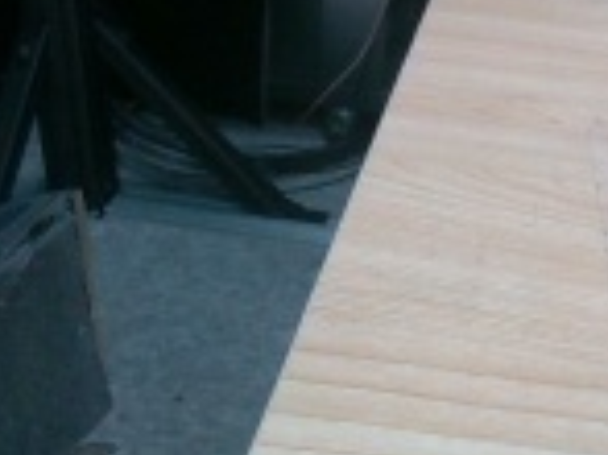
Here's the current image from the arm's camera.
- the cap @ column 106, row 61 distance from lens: No cap in view
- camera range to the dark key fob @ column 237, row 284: No dark key fob visible
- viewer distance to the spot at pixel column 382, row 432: 19.6 centimetres
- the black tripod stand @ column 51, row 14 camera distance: 113.2 centimetres
